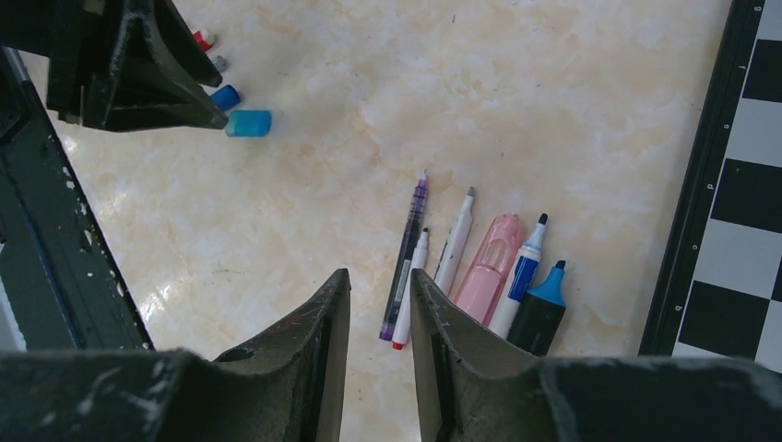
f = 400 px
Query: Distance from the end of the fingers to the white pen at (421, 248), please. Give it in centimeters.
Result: 13.2 centimeters away.
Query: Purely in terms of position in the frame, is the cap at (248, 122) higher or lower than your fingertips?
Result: The cap at (248, 122) is higher in the frame.
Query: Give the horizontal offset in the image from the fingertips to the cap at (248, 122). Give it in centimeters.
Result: Roughly 11.2 centimeters to the left for the cap at (248, 122).
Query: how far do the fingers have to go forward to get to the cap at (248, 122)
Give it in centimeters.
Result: Still 19.2 centimeters.
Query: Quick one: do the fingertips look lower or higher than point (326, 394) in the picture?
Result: The fingertips are higher in the picture.
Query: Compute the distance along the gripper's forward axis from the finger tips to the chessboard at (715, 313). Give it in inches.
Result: 0.8 inches more.
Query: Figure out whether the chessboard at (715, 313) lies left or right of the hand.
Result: The answer is right.
